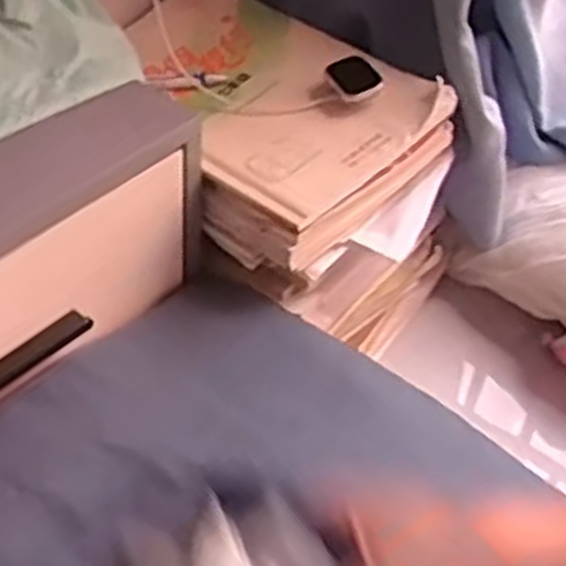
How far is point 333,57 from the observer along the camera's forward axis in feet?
2.647

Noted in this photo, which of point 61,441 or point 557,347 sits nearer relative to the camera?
point 61,441

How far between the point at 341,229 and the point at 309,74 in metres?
0.151

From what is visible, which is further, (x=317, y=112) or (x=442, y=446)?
(x=317, y=112)

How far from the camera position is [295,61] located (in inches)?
32.11

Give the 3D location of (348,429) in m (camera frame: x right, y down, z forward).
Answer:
(0.043, 0.099, 0.621)

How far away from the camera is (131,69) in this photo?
28.61 inches

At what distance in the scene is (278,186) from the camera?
27.94 inches

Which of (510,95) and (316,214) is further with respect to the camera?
(510,95)

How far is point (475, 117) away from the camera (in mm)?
819

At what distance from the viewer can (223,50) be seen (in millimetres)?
840

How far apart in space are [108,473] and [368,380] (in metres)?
0.214

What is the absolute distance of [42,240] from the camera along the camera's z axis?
690mm

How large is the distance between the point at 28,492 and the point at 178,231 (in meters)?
0.254

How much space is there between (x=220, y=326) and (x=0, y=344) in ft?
0.566

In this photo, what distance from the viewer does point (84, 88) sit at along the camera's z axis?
0.682m

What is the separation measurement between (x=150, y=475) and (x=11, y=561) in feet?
0.331

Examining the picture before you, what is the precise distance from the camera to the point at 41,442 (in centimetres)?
59.5

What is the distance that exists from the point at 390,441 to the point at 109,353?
0.214m

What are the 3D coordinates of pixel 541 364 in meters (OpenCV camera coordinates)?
(0.234, 0.075, 0.865)

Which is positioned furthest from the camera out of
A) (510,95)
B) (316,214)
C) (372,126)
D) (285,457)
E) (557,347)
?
(510,95)

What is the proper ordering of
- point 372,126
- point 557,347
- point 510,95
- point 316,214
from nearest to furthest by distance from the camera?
1. point 316,214
2. point 372,126
3. point 557,347
4. point 510,95

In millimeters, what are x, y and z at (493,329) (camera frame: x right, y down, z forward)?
(199, 45, 898)
